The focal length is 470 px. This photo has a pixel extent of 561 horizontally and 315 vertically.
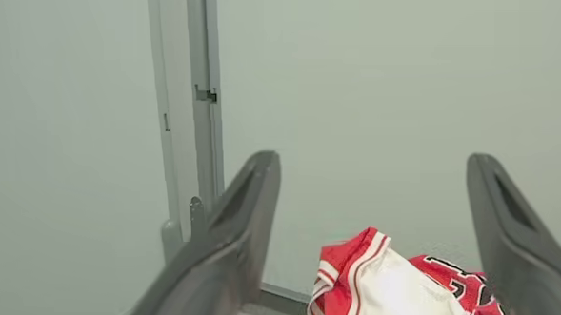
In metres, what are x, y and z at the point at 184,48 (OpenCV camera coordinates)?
(-0.180, -0.212, 0.928)

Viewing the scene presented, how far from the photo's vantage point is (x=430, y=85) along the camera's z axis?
0.752 m

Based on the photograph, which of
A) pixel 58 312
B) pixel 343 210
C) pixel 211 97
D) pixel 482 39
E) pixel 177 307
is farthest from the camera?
pixel 211 97

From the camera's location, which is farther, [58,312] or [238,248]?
[58,312]

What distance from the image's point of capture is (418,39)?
0.743 m

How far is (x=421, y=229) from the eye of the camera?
0.826 meters

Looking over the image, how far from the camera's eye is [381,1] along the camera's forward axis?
2.491ft

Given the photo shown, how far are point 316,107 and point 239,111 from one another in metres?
0.180

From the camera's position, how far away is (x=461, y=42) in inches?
27.80

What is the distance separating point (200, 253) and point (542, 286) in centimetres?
5.6

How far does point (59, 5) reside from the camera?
0.720 m

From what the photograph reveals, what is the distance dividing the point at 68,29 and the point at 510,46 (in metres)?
0.667

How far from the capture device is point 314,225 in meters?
0.953

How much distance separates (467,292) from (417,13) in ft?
1.588

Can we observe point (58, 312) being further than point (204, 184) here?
No

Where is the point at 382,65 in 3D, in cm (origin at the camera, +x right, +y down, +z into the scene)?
(17.8, -16.2, 78.8)

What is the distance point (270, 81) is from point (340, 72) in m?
0.152

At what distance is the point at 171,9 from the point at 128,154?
0.273 meters

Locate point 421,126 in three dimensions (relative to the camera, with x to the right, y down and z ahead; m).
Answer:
(0.244, -0.055, 0.777)

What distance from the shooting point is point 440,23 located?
0.717m

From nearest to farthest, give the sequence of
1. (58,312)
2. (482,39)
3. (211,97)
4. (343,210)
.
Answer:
(482,39) → (58,312) → (343,210) → (211,97)

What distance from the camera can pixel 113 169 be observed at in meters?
0.851

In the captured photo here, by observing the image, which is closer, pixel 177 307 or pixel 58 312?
pixel 177 307
